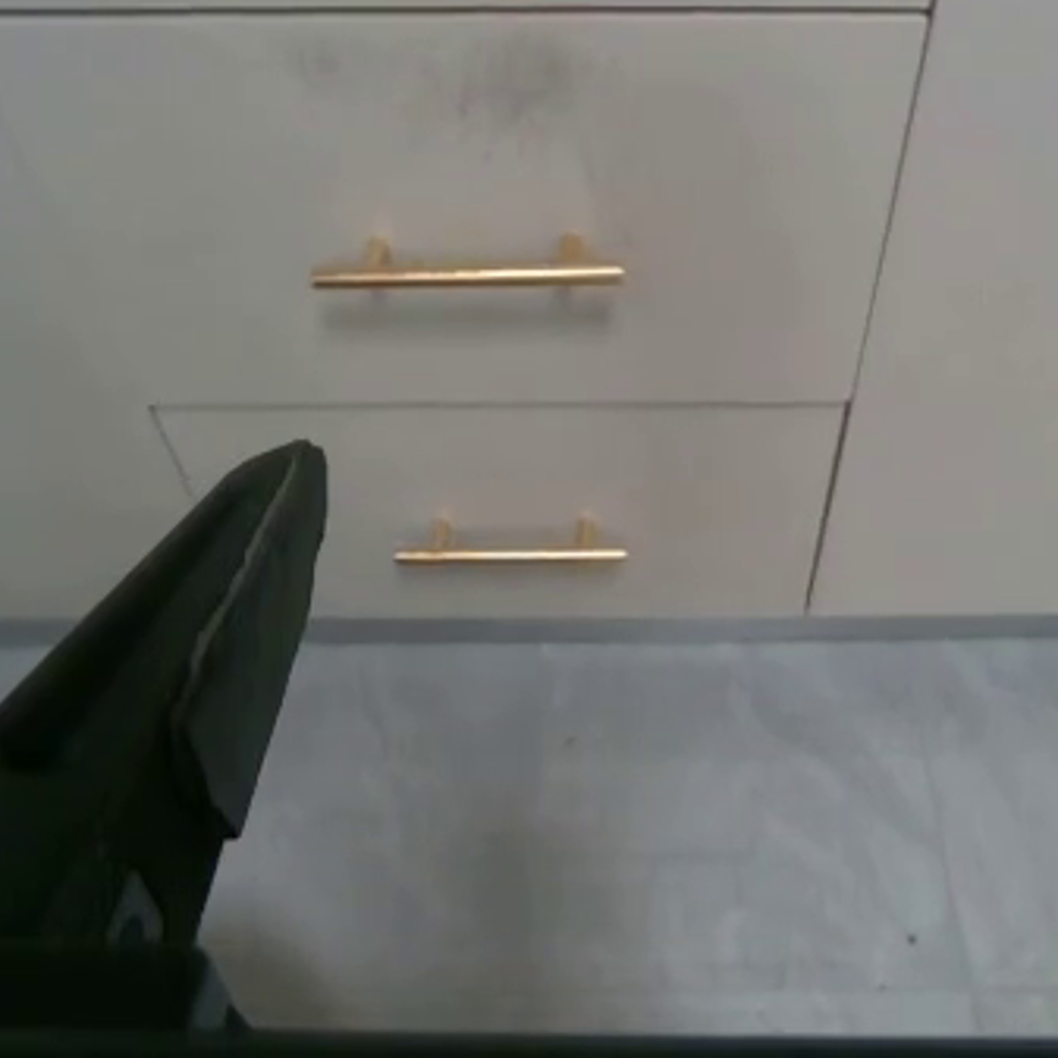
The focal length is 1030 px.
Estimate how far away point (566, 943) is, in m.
0.688
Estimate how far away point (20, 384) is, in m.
0.590
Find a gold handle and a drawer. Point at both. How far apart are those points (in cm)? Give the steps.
Gold handle: pixel (576, 271), depth ≈ 51.5 cm
Drawer: pixel (243, 142), depth ≈ 47.4 cm
Difference in the image plane ≈ 16.0 cm
Depth difference = 51.5 − 47.4 = 4.1 cm
Total distance = √(difference in the image plane² + depth difference²) = √(16.0² + 4.1²) = 16.5 cm
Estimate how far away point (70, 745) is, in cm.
8.8
